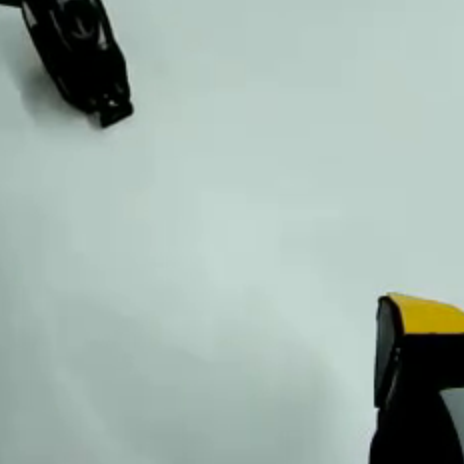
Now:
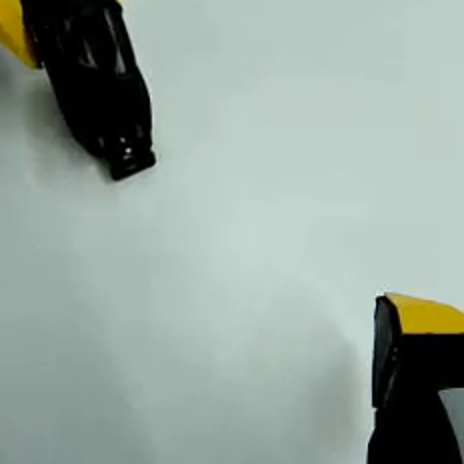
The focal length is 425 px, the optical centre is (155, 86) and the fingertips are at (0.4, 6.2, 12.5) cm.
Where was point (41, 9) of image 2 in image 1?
out of view
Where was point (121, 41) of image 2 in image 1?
[102, 19]
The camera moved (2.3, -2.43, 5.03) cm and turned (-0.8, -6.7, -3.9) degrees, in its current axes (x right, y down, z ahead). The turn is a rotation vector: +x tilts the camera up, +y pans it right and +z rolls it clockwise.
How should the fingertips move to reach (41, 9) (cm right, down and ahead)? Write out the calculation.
Match in image 1: out of view, so can't triangulate
Estimated depth ≈ 21.8 cm
Right of the camera ≈ -6.1 cm
Down from the camera ≈ -4.1 cm
Offset = (right, down, depth) - fingertips = (-6.1, -4.1, 21.8) - (0.4, 6.2, 12.5) = (-6.5, -10.3, 9.3) cm
Would closing now pinch that exact spot? no
